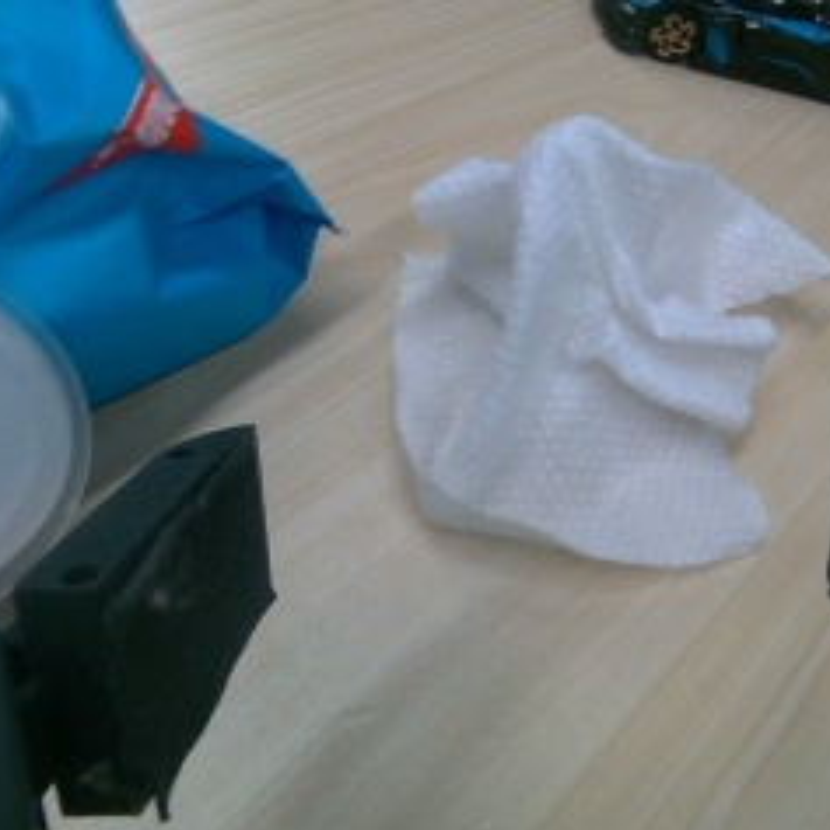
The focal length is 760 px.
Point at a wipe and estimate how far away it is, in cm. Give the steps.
Pixel: (593, 376)
Opposite edges: (401, 288), (755, 385)
Apparent size = √((755 − 401)² + (385 − 288)²) = 367 px
True size ≈ 9.9 cm
Depth = focal length × true size ÷ apparent size = 760 × 9.9 ÷ 367 = 20.5 cm
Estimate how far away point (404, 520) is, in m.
0.177
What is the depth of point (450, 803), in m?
0.146
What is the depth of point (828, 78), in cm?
30.3
